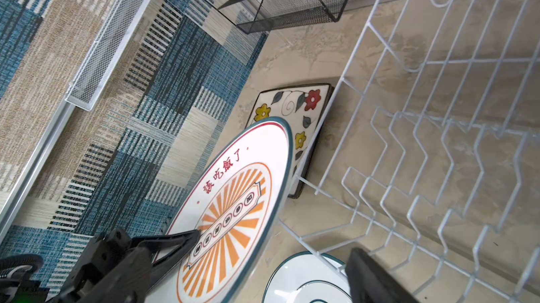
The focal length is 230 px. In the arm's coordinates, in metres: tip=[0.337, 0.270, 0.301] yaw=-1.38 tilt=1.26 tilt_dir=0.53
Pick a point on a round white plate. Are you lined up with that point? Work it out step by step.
Round white plate: pixel (235, 199)
Going straight down, the gripper lands at: (426, 295)
Error right in the picture: about -0.077 m
Error up in the picture: about 0.067 m
Picture right, in the arm's axes = (cos(yaw), sin(yaw)) = (cos(-1.38), sin(-1.38)) = (0.190, -0.982)
Picture up, in the arm's axes = (-sin(yaw), cos(yaw)) = (0.982, 0.190)
Move = error right * picture right + error up * picture up = -0.077 * (0.190, -0.982) + 0.067 * (0.982, 0.190) = (0.051, 0.088) m
New position = tip + move = (0.337, 0.270) + (0.051, 0.088) = (0.388, 0.358) m
Distance to move = sqrt(0.051^2 + 0.088^2) = 0.102 m
Lined up (within 0.02 m)? 0.102 >= 0.02, so no
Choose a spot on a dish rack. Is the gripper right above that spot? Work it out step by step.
Dish rack: pixel (437, 196)
Going straight down, the gripper lands at: (426, 295)
Error right in the picture: about 0.053 m
Error up in the picture: about 0.093 m
Picture right, in the arm's axes = (cos(yaw), sin(yaw)) = (cos(-1.38), sin(-1.38)) = (0.190, -0.982)
Picture up, in the arm's axes = (-sin(yaw), cos(yaw)) = (0.982, 0.190)
Move = error right * picture right + error up * picture up = 0.053 * (0.190, -0.982) + 0.093 * (0.982, 0.190) = (0.101, -0.034) m
New position = tip + move = (0.337, 0.270) + (0.101, -0.034) = (0.438, 0.236) m
Distance to move = sqrt(0.101^2 + (-0.034)^2) = 0.107 m
Lined up (within 0.02 m)? 0.107 >= 0.02, so no
